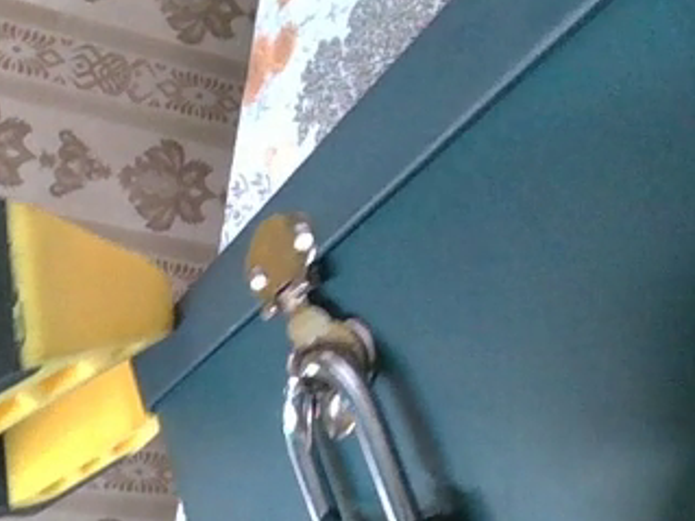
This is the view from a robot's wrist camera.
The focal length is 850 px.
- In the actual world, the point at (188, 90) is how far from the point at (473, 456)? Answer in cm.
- roughly 55.5 cm
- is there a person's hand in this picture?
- no, there isn't
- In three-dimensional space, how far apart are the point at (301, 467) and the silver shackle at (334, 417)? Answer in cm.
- That's roughly 1.0 cm.
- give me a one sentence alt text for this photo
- yellow gripper fingers beside a dark teal surface with a metal latch and a silver loop hanging from it, with patterned material behind.
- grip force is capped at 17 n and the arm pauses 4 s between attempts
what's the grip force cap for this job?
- 17 n
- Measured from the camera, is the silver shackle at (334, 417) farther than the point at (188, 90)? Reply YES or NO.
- NO
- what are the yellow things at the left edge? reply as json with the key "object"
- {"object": "gripper fingers"}
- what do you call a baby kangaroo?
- a joey
